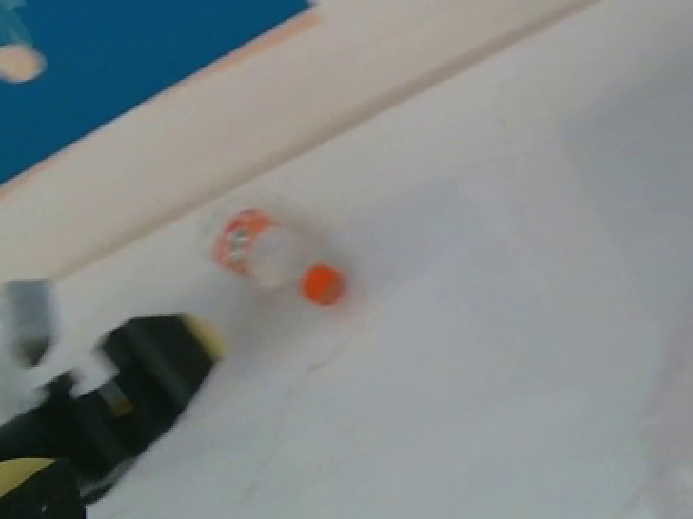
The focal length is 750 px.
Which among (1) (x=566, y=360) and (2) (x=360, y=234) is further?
(2) (x=360, y=234)

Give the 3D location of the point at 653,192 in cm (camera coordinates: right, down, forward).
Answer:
(21.6, -4.7, 50.4)

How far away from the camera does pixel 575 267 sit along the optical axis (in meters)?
0.510

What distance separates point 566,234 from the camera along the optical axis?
1.726ft

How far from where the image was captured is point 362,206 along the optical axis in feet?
2.126

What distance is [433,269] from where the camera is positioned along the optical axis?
1.890ft

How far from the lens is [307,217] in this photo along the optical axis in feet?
2.224

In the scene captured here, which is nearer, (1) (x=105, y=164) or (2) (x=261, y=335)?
(2) (x=261, y=335)

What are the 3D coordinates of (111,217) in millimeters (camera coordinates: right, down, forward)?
(-233, -42, 777)

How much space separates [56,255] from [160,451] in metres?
0.280

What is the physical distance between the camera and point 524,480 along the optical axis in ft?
1.509

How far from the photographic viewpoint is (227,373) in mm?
638

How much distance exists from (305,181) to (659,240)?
335mm

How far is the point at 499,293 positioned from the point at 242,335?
0.232 metres

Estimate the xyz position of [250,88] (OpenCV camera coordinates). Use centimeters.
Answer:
(-8.3, -15.0, 66.4)

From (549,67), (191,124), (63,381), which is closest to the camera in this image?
(63,381)

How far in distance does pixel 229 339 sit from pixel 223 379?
36mm

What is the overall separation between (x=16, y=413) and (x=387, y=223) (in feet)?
1.008

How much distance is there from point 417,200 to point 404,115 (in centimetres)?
10.0

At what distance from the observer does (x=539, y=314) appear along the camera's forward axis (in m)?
0.508

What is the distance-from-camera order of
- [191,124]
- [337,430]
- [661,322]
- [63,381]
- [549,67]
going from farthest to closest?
1. [191,124]
2. [549,67]
3. [337,430]
4. [661,322]
5. [63,381]

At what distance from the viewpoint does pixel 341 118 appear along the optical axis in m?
0.703

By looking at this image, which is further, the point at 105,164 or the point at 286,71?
the point at 105,164
